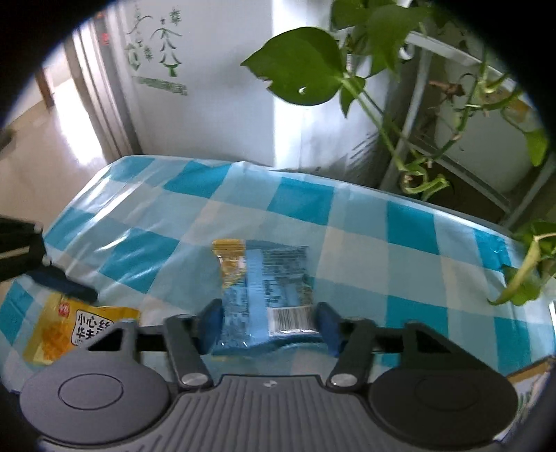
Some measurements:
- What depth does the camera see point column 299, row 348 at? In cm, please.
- 14.5 centimeters
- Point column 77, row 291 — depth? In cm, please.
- 14.3 centimeters
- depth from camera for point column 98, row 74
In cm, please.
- 43.5 centimeters
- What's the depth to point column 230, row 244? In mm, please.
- 155 millimeters
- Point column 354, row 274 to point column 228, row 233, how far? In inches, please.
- 4.1 inches
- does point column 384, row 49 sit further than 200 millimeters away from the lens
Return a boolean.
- false
